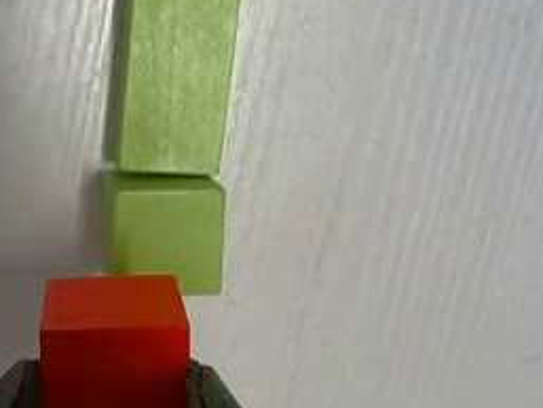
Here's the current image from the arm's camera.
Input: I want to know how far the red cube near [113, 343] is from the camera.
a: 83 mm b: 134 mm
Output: b
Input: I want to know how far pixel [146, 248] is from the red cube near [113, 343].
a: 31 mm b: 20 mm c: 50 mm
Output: c
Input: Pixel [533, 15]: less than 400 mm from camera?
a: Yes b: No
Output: a
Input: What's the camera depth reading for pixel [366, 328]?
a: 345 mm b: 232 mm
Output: b
